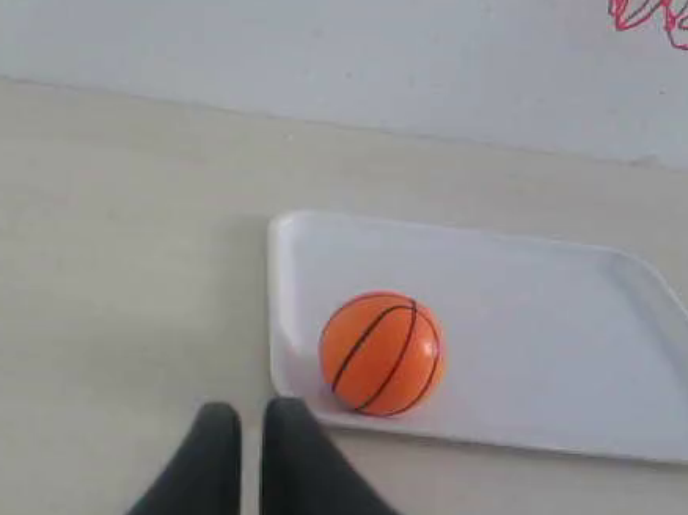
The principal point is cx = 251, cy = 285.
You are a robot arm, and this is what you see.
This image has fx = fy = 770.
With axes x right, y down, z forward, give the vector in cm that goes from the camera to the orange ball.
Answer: (5.8, 3.0, 34.3)
